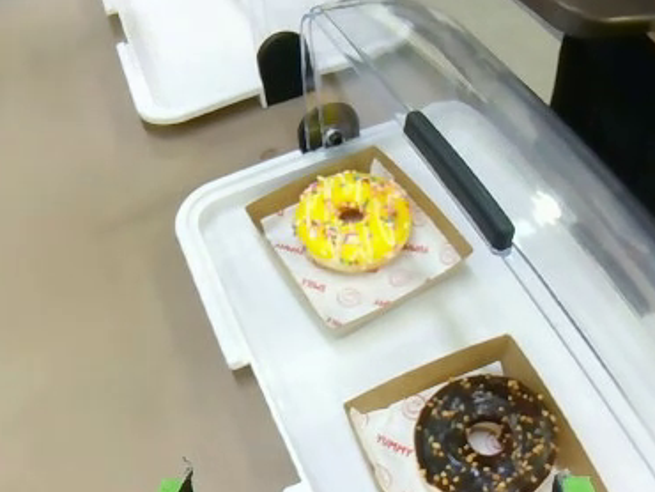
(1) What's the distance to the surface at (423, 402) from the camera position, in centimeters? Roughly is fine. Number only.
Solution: 42
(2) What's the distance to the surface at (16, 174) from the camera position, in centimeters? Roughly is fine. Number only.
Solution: 64
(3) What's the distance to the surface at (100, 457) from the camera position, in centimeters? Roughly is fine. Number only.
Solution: 44
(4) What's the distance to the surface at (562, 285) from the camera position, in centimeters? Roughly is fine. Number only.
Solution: 28
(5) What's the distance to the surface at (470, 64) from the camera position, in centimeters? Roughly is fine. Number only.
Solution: 40
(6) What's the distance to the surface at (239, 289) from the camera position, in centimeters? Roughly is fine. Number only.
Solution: 51
